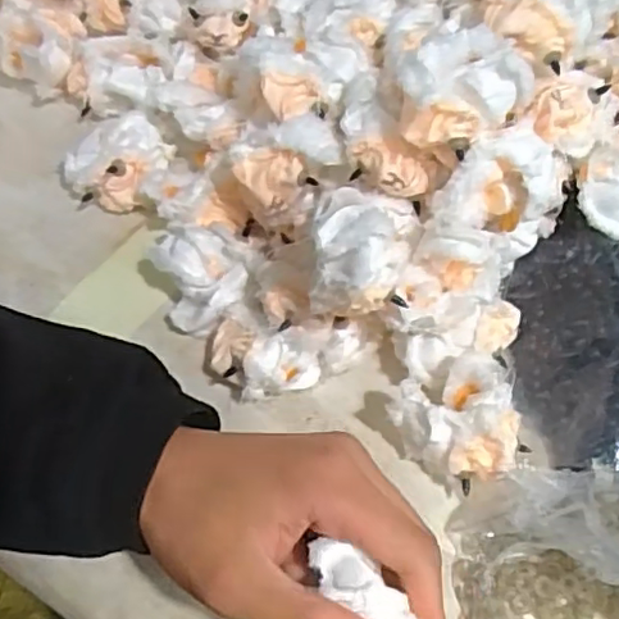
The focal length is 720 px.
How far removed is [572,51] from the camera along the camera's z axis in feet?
1.09

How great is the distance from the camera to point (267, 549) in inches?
10.33

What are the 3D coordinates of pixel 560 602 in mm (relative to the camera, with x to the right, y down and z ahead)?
(115, 134, 316)

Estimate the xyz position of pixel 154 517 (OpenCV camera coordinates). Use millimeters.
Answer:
(-58, 79, 284)

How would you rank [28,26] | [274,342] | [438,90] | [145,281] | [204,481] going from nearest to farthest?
[204,481] < [438,90] < [274,342] < [145,281] < [28,26]

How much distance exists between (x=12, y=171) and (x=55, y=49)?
75 millimetres

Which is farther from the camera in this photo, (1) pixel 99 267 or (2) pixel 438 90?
(1) pixel 99 267

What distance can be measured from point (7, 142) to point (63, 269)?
10.5cm

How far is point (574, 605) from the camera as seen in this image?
315 mm

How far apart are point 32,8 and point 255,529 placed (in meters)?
0.35

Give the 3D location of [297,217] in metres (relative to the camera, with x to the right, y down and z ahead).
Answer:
(-0.004, -0.050, 0.389)

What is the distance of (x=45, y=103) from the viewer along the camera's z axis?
46.5 centimetres

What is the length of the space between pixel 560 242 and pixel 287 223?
0.490 ft

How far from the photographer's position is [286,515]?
26.2 centimetres

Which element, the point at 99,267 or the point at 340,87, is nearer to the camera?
the point at 340,87

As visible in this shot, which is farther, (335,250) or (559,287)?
(559,287)

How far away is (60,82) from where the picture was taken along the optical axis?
45.8 cm

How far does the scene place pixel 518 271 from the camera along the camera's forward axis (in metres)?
0.38

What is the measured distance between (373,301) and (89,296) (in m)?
0.17

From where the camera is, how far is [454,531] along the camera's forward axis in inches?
13.18

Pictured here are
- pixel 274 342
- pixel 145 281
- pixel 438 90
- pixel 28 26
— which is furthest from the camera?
pixel 28 26

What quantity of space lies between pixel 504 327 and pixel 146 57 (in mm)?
267

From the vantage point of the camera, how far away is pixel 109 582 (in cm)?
33.5
